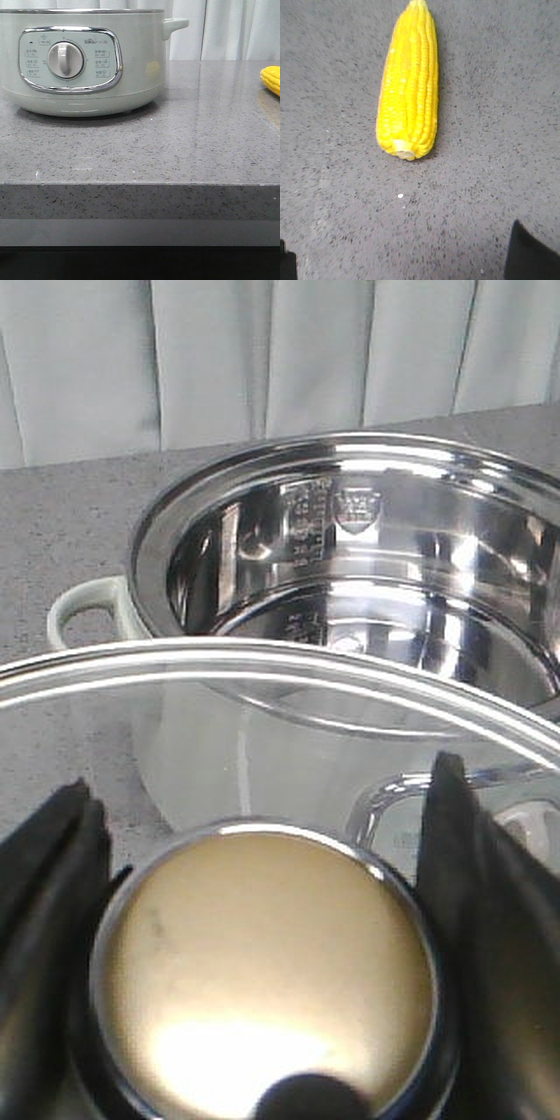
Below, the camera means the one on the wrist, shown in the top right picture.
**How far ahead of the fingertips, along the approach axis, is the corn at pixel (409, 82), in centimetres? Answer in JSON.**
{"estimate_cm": 20.7}

